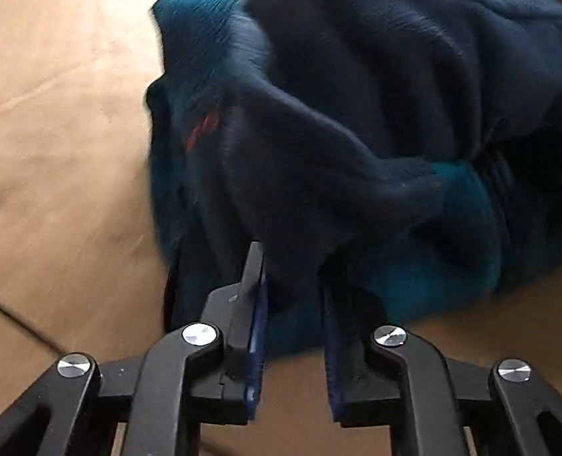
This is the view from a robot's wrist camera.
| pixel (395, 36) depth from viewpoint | 9 cm |
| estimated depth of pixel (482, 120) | 12 cm |
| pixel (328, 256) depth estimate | 10 cm |
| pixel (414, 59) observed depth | 10 cm |
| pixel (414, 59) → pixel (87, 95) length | 24 cm |
